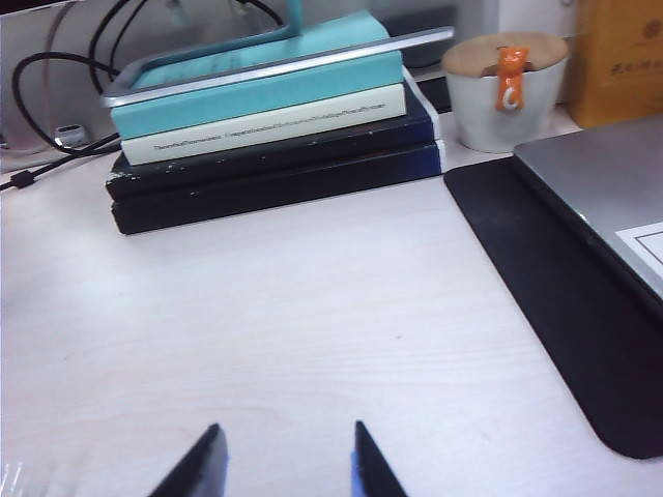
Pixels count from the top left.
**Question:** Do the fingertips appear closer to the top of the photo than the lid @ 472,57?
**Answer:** no

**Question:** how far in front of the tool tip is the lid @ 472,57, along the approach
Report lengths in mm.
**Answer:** 367 millimeters

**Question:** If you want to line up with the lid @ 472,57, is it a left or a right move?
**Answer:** right

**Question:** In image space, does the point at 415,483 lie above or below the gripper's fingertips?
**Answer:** below

